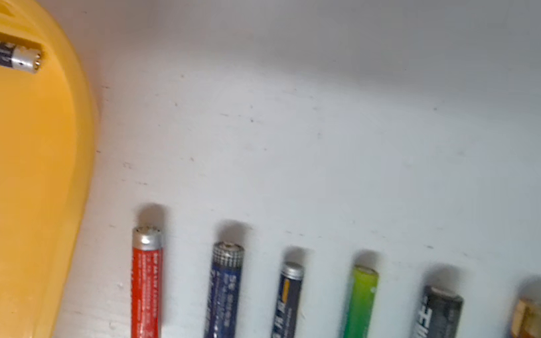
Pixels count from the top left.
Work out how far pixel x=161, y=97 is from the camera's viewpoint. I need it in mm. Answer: Roughly 189 millimetres
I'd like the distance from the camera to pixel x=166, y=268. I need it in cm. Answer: Roughly 19.8 centimetres
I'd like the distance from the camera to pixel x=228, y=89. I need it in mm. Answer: Roughly 195 millimetres
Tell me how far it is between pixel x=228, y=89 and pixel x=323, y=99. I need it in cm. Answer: Roughly 3.9 centimetres
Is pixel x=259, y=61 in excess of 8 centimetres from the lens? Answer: Yes
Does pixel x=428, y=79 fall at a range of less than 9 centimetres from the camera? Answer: No
